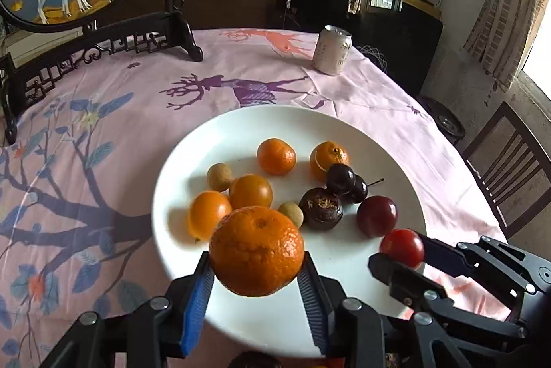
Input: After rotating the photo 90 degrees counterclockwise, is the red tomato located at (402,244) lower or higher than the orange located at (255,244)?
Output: Higher
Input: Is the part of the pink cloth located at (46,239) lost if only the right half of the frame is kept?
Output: Yes
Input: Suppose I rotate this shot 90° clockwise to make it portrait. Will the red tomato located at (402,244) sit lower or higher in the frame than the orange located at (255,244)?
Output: Lower
